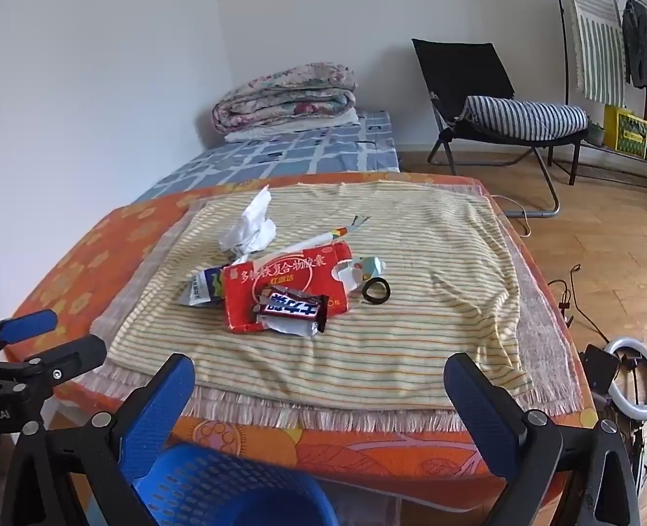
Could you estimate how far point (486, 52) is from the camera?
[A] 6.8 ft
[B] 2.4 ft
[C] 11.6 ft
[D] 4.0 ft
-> [D] 4.0 ft
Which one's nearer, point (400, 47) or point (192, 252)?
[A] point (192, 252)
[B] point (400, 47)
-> [A] point (192, 252)
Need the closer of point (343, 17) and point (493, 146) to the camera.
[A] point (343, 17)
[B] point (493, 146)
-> [A] point (343, 17)
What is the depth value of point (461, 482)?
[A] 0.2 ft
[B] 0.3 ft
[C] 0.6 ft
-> [C] 0.6 ft
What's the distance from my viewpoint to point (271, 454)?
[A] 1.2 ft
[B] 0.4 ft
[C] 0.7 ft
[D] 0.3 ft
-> [C] 0.7 ft
